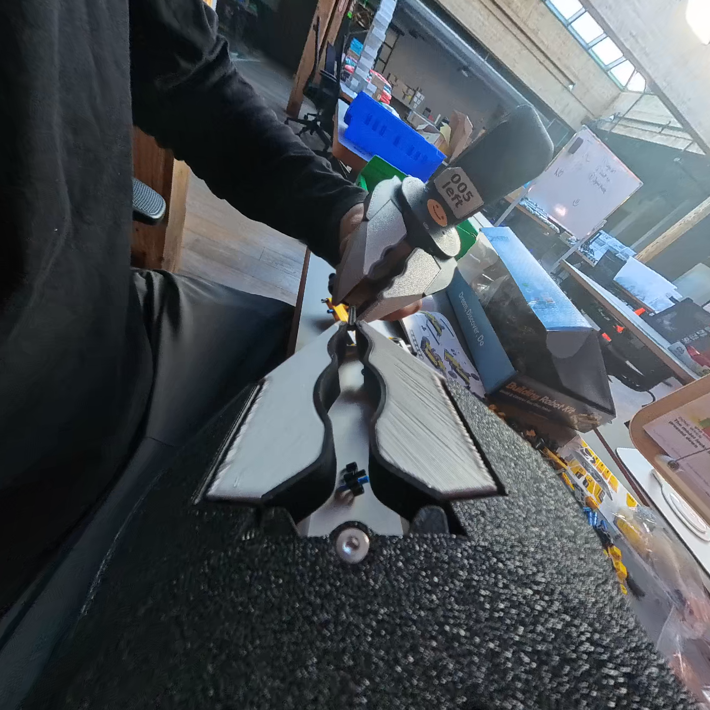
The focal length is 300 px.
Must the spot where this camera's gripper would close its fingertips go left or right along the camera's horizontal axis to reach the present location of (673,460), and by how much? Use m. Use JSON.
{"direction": "right", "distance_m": 0.447}

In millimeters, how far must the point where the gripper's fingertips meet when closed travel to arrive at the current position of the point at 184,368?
249

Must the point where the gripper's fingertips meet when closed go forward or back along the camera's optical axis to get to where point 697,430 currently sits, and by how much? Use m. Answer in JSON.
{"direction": "forward", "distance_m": 0.276}

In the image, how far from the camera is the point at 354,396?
30.7 cm

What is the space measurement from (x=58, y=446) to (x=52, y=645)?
108mm

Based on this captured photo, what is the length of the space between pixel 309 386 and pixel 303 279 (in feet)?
1.138

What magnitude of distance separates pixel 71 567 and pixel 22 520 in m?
0.044

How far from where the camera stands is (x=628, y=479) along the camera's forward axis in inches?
19.56

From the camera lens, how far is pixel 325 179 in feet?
1.072

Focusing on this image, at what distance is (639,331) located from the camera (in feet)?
5.302

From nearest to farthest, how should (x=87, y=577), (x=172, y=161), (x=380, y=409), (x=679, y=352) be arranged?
1. (x=380, y=409)
2. (x=87, y=577)
3. (x=172, y=161)
4. (x=679, y=352)

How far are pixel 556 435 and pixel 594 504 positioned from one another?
0.108 metres

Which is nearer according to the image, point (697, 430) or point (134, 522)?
point (134, 522)

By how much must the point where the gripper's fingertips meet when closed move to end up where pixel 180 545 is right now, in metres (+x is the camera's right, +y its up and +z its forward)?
(-0.032, -0.049, -0.098)

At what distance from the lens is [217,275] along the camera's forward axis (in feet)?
4.456

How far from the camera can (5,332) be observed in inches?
5.71

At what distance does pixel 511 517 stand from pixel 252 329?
0.397 meters

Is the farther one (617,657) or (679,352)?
(679,352)

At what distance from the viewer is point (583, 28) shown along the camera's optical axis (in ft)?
16.253

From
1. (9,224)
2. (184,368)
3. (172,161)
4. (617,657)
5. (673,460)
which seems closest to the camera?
(617,657)

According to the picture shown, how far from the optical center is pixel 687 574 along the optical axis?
36.6cm

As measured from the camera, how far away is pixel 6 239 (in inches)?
5.50

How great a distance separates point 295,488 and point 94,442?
0.745 ft

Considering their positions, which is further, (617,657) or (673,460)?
(673,460)

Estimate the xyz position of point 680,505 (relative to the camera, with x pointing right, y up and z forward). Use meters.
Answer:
(0.552, -0.256, 0.505)

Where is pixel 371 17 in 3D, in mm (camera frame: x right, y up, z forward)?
(238, 4879, 4307)

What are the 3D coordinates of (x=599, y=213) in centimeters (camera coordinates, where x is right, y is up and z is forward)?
(234.5, 135.5, 286.0)
